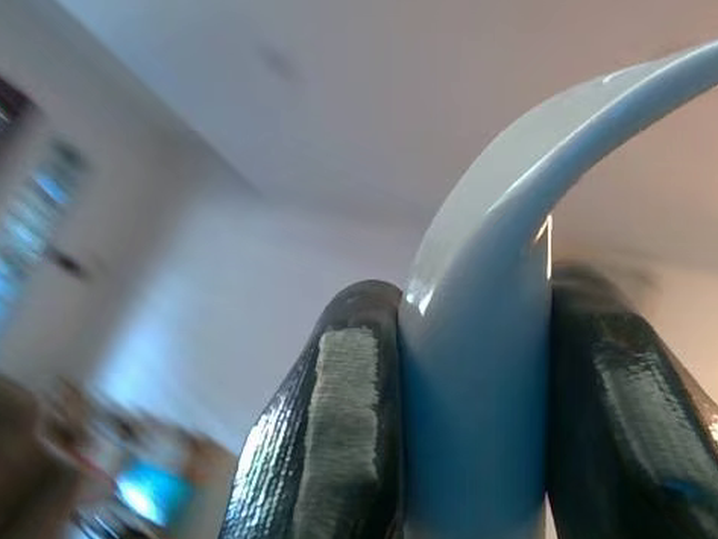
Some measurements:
Operator: Say the depth of pixel (462, 518). I need it in centimetres. Round it. Tell me briefly.
Robot: Somewhere near 8 cm.
Operator: Is it more than 4.1 cm from the camera to pixel (501, 334)?
Robot: Yes.
Operator: If I'm looking through this camera, how far away is pixel (484, 240)? I need it in centimetres. Round it. Answer in a sentence.
Robot: Pixel (484, 240) sits about 7 cm away.
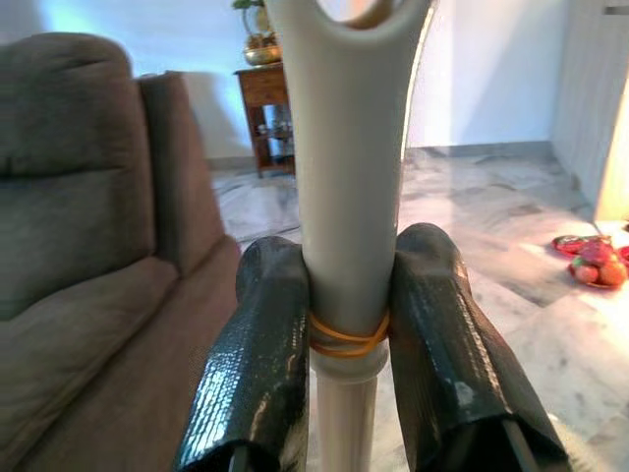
Operator: Say the depth of pixel (287, 45). I need it in centimetres. Round it. Tell me briefly.
Robot: Somewhere near 6 cm.
Operator: Is it more than 15 cm from the camera to pixel (338, 409)?
Robot: No.
Operator: If I'm looking through this camera, how far away is pixel (145, 226)? I need it in centimetres. Round it. Answer in a sentence.
Robot: Pixel (145, 226) sits about 77 cm away.
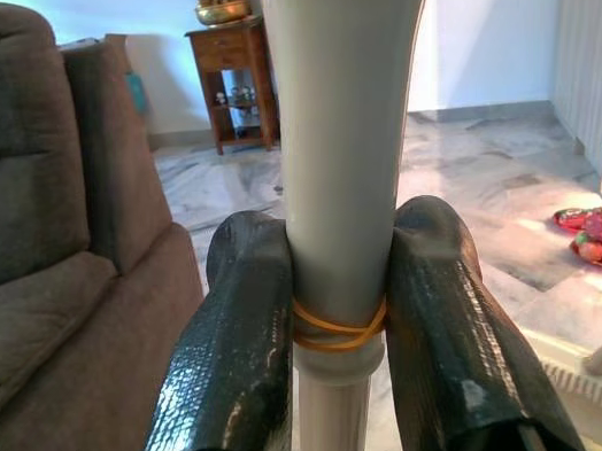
Operator: Say the depth of the broom handle located at (341, 141). I need it in centimetres. Round it. Tell me briefly.
Robot: Somewhere near 7 cm.
Operator: Is it more than 100 cm from the camera to pixel (106, 76)?
Robot: No.
Operator: If I'm looking through this camera, how far away is pixel (84, 284)? I need it in centimetres. Round it. Answer in a sentence.
Robot: Pixel (84, 284) sits about 77 cm away.
